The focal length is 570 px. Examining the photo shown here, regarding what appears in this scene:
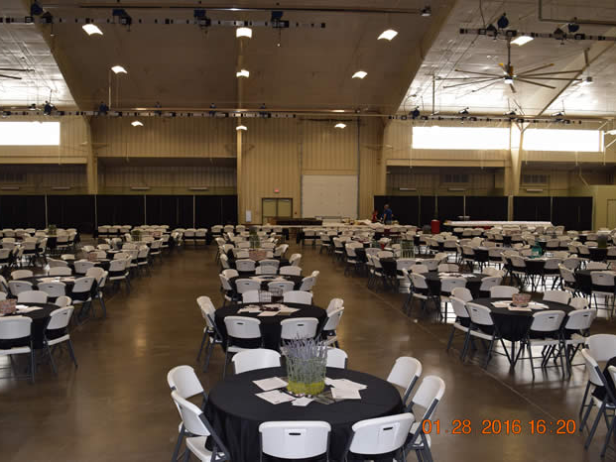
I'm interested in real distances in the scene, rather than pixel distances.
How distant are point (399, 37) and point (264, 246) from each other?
11196 millimetres

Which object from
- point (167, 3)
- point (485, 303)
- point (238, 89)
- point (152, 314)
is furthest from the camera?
point (238, 89)

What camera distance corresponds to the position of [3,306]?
6.03 metres

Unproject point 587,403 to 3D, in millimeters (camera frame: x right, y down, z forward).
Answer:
(2673, 1646, 5533)

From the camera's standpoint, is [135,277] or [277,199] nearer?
[135,277]

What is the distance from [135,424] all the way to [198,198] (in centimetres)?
2410

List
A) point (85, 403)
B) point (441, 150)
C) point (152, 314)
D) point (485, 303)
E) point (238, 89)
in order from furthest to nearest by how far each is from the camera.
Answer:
point (441, 150) > point (238, 89) > point (152, 314) > point (485, 303) > point (85, 403)

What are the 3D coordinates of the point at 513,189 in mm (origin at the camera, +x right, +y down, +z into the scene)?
(10209, -2048, 28702)

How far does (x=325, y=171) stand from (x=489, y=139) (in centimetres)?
835

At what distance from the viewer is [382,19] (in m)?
19.7

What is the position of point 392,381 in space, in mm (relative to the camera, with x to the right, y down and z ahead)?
(628, 1121, 4282)

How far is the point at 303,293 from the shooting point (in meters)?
7.08

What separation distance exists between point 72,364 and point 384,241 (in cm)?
1050

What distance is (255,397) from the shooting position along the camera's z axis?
360 centimetres

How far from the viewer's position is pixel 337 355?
440cm

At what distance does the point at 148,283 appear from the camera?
13.1m

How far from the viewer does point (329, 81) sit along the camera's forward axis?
24.0 meters

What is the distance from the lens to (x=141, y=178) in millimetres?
29073

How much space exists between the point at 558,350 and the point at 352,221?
18.6 m

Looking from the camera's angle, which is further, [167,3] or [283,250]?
[167,3]

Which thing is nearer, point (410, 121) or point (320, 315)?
point (320, 315)

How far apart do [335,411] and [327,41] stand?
19.2m

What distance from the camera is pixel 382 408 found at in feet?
11.2
